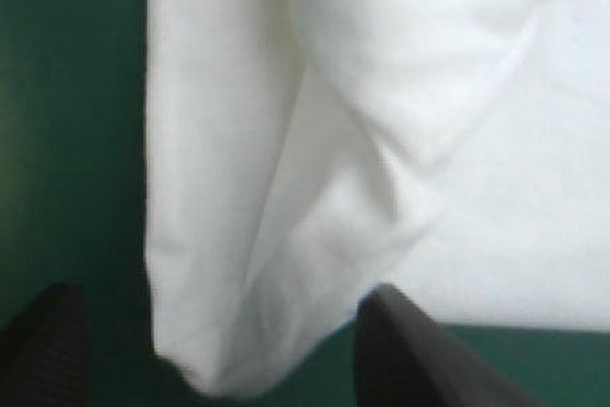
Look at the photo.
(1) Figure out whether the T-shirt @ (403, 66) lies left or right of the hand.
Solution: Right
